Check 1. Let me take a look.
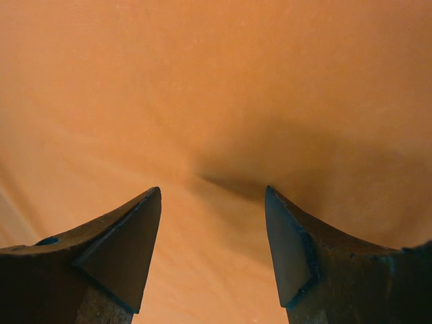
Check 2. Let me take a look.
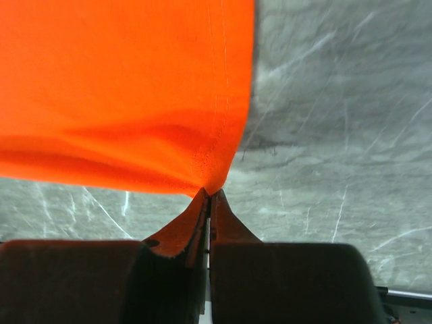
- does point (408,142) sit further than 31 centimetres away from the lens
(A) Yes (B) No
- B
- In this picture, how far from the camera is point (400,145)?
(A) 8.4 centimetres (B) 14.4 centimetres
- B
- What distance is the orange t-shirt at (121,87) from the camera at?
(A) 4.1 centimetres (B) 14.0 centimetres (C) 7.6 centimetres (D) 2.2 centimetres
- B
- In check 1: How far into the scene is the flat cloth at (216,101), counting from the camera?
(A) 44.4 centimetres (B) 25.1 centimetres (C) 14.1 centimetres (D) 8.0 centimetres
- C
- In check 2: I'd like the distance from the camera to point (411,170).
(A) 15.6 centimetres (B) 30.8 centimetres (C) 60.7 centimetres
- A
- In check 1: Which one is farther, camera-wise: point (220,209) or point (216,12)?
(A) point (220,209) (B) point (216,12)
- A
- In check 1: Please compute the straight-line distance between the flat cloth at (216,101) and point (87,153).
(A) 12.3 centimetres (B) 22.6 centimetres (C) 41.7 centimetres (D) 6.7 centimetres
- A
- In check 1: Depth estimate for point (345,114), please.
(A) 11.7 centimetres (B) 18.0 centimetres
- A
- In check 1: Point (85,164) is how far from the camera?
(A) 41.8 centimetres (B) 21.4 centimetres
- B
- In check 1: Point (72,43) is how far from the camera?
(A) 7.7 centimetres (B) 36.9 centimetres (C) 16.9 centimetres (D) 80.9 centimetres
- C
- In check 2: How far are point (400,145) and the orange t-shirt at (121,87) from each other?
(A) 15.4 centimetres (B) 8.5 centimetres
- A
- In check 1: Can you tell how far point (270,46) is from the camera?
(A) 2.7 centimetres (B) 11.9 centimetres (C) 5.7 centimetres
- B
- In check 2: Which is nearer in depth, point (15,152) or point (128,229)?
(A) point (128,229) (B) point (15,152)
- B
